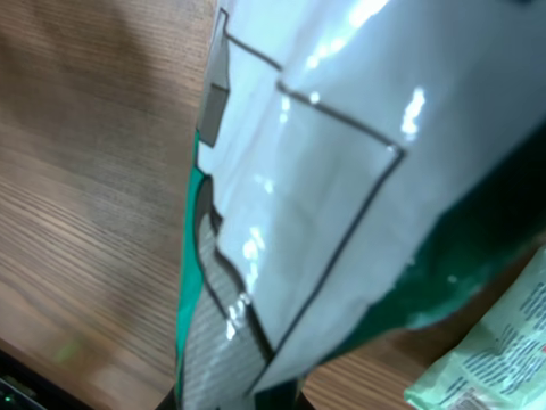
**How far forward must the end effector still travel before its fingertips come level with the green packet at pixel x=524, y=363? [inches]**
2.4 in

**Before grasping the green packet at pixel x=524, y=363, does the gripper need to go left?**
No

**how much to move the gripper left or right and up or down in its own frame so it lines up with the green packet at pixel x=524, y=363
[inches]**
Right by 5.6 in, down by 3.0 in

